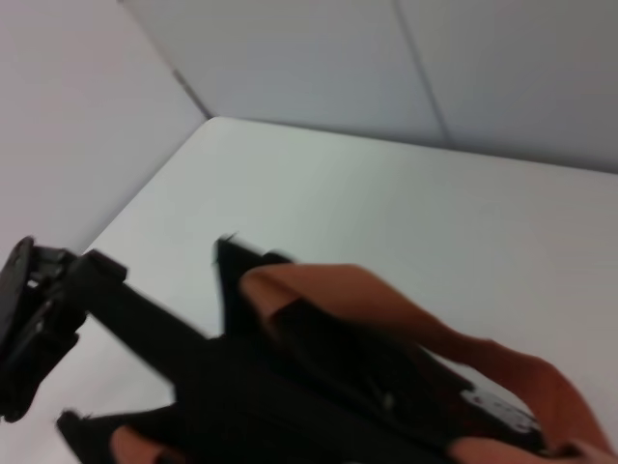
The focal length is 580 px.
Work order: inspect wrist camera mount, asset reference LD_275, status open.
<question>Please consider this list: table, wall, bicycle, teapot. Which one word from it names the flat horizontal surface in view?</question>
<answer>Table</answer>
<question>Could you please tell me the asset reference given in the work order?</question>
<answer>The asset reference is LD_275.</answer>
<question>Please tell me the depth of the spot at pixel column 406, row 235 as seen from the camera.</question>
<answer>~19.9 in</answer>
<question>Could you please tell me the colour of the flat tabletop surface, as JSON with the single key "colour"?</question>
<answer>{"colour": "white"}</answer>
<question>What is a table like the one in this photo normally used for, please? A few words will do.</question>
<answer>Holding or working on things</answer>
